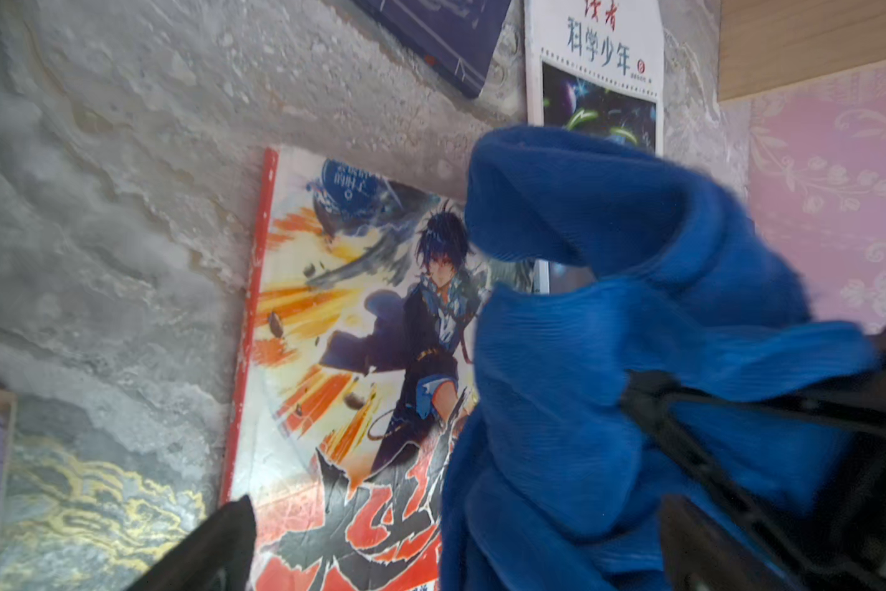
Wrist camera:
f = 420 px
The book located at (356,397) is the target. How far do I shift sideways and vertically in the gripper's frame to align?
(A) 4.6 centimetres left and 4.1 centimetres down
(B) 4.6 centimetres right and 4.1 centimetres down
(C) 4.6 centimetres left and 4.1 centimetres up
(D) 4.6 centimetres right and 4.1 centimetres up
A

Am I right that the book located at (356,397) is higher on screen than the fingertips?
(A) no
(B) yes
B

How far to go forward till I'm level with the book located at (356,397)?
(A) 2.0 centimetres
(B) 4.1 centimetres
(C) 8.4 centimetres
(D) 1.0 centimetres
C

